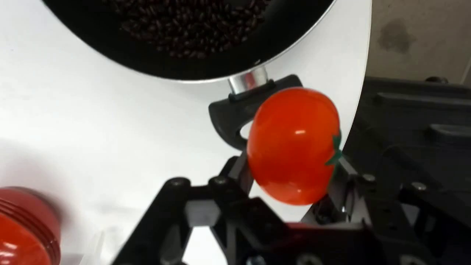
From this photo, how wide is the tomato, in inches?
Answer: Roughly 1.8 inches.
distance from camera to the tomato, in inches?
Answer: Roughly 5.3 inches.
